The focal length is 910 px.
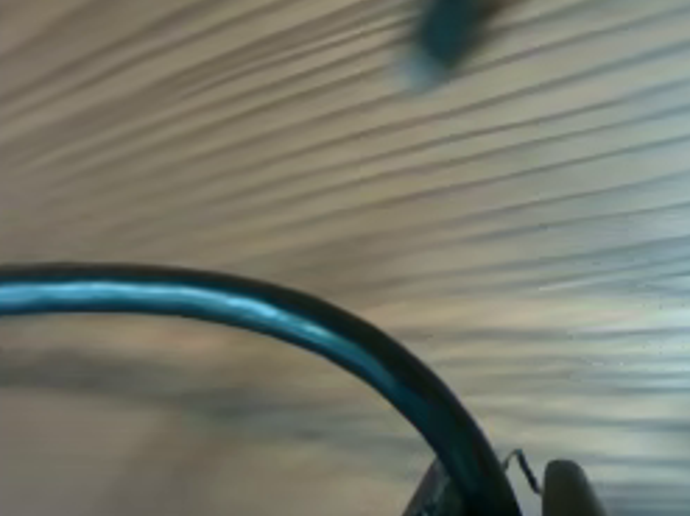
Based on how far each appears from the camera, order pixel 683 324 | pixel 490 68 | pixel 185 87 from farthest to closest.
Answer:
pixel 185 87
pixel 490 68
pixel 683 324

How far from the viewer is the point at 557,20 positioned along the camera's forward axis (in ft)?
0.789

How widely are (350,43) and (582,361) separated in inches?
4.65

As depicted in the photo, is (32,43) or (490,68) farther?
(32,43)

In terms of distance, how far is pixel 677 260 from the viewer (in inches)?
8.78

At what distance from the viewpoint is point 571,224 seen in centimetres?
23.9

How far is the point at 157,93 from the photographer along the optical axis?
1.043 feet

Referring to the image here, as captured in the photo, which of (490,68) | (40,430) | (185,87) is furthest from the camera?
(40,430)

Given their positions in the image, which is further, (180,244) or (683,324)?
(180,244)

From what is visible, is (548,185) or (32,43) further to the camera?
(32,43)

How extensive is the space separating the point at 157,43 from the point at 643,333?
190mm

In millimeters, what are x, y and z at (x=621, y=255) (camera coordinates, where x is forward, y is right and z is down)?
(231, 73, 0)

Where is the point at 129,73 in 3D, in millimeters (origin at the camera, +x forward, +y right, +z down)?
(325, -71, -64)

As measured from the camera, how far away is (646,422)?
0.228 meters

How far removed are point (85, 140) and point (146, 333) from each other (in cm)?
7.2

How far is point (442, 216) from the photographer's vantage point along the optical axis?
26.0 cm

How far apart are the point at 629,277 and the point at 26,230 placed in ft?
0.721

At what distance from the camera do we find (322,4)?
0.927 feet

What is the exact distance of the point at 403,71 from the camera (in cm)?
26.7

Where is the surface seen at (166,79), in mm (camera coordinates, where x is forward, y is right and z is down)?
(316, -58, -60)

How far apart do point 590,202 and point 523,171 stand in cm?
2.1

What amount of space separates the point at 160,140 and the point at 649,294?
17.2 centimetres

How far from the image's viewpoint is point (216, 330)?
303 millimetres
